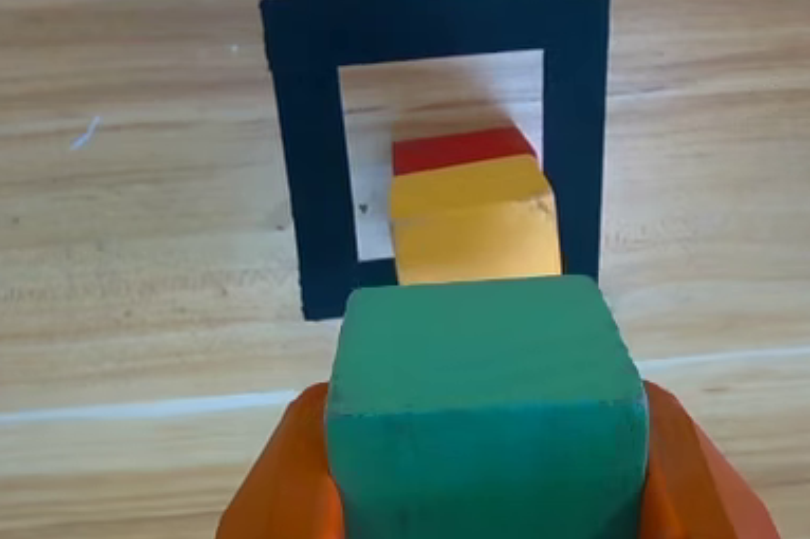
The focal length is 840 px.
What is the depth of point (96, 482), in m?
0.314
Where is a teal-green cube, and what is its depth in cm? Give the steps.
Pixel: (487, 421)
Endpoints: (330, 461), (649, 443)
Span in the image = √((649 - 330)² + (461 - 443)²) = 320 px
True span ≈ 4.2 cm
Depth = focal length × true span / span in the image = 840 × 4.2 / 320 = 11.0 cm
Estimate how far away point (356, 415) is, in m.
0.107
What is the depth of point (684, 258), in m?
0.286
